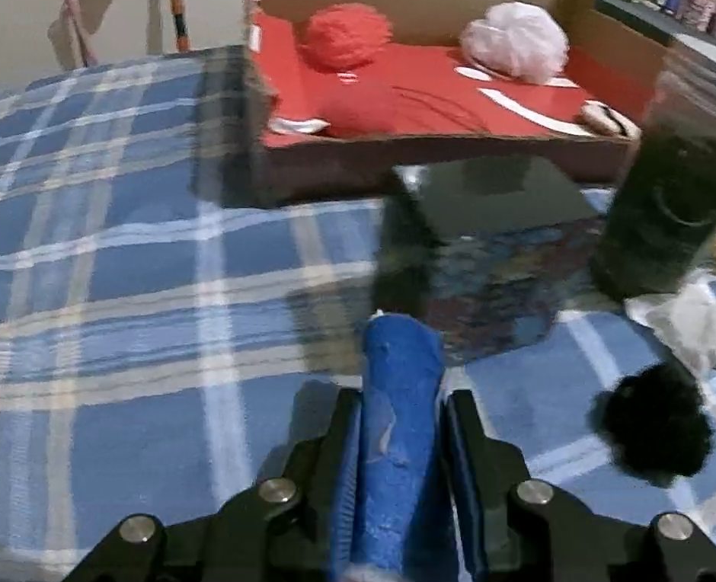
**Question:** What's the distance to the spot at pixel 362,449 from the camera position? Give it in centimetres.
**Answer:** 10.1

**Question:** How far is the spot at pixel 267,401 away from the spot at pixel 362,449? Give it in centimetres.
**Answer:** 6.7

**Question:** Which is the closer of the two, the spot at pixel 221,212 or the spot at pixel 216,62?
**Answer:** spot at pixel 221,212

